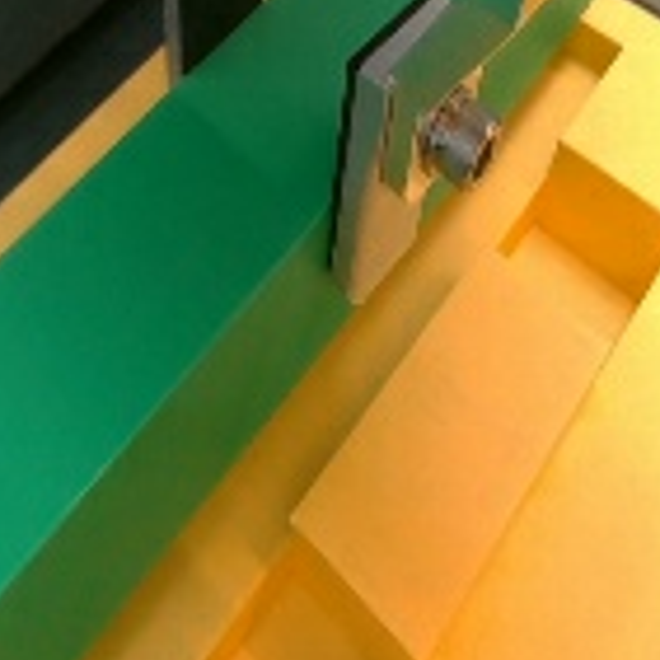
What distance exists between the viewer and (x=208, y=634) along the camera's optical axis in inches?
5.89

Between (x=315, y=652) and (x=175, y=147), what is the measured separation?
88 millimetres

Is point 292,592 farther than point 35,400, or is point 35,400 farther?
point 292,592

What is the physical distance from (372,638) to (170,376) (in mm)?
68

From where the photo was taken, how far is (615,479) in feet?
0.545

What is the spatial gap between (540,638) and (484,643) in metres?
0.011

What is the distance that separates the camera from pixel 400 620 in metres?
0.143

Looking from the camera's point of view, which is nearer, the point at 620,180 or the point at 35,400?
the point at 35,400

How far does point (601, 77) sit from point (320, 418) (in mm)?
114

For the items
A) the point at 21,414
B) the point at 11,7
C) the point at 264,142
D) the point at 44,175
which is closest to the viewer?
the point at 21,414

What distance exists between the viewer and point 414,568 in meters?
0.147

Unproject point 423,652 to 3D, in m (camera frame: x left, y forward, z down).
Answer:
(-0.017, 0.140, 0.045)

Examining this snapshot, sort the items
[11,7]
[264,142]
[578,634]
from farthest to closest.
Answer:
[11,7] → [578,634] → [264,142]

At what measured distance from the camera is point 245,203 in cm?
12.5

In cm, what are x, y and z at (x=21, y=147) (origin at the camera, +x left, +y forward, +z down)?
(11.4, 25.8, -5.1)

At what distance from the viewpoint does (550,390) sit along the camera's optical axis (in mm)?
164

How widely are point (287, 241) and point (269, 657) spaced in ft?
0.251

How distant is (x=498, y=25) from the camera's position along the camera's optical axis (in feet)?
0.357

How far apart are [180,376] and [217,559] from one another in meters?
0.056

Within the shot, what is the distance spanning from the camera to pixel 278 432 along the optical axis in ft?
0.553

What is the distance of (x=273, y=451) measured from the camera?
0.167 m

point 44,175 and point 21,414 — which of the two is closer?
point 21,414

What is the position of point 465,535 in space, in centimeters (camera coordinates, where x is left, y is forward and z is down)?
(-2.6, 15.0, 3.1)
